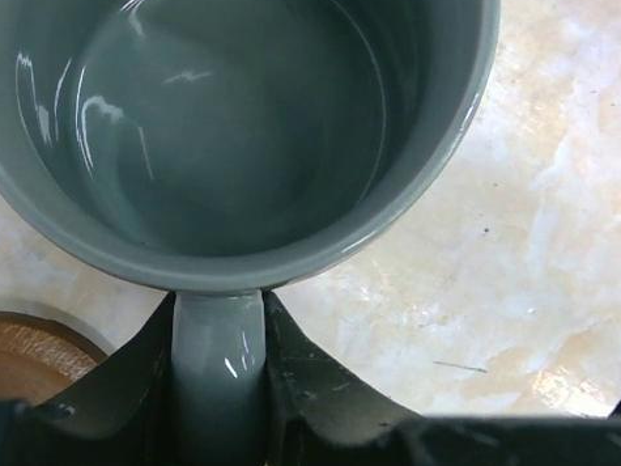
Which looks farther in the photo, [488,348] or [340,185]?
[488,348]

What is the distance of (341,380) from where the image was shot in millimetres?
90

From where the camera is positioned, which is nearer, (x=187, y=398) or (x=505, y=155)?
(x=187, y=398)

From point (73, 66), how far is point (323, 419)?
100 millimetres

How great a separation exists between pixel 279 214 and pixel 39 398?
0.347 ft

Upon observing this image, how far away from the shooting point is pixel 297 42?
0.140 metres

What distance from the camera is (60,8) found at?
114 millimetres

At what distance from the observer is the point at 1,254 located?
17.5 cm

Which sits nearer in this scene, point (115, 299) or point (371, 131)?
point (371, 131)

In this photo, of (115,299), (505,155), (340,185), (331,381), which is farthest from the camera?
(505,155)

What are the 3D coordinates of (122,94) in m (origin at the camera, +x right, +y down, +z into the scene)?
(-0.046, -0.034, 0.133)

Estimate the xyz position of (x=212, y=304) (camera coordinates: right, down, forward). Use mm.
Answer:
(-17, 12, 96)

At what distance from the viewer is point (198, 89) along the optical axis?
13.8 cm

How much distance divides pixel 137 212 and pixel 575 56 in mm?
162

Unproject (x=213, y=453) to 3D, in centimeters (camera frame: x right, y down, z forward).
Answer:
(-1.7, 3.7, 9.4)

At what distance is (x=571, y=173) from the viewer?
21.2 cm

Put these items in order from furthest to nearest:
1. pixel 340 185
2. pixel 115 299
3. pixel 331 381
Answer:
pixel 115 299 > pixel 340 185 > pixel 331 381

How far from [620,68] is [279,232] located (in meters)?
0.147

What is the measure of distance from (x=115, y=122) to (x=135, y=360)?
6.6cm

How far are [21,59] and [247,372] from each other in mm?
75

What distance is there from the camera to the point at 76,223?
87 millimetres

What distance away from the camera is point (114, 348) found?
0.186 metres

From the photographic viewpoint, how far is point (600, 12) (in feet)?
0.684
